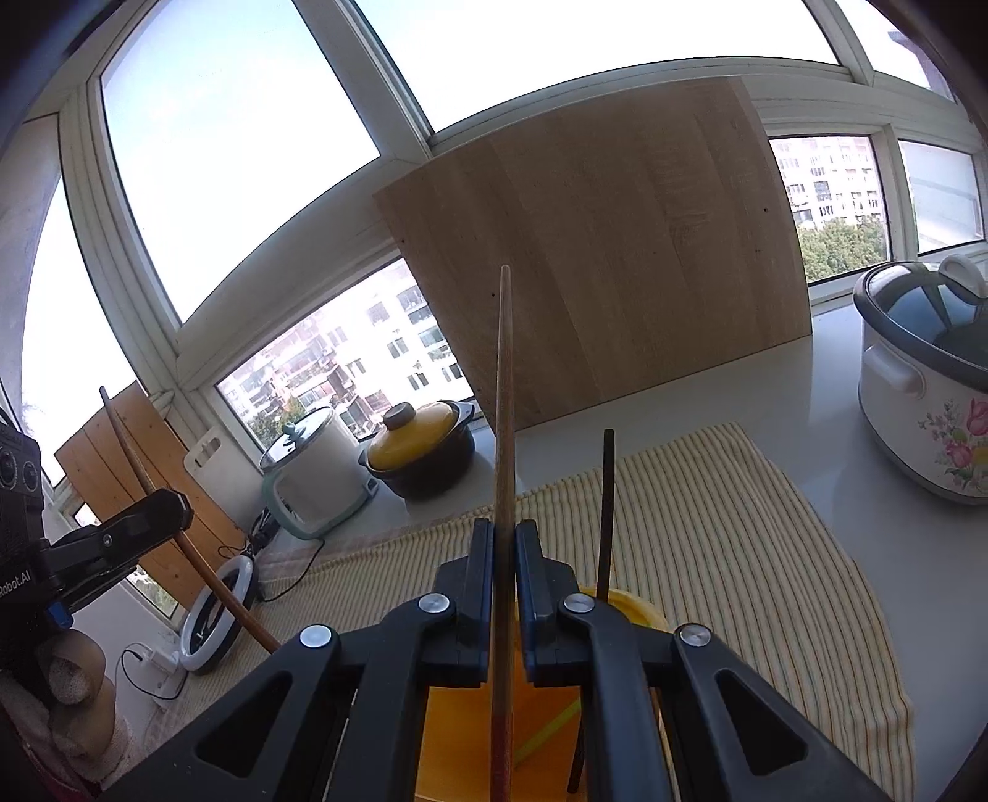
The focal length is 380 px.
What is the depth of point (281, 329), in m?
0.61
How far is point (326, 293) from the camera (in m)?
0.56
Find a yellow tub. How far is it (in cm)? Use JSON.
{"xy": [457, 741], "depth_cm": 17.8}
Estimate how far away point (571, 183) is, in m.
0.40
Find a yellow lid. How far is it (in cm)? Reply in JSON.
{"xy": [413, 432], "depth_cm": 52.1}
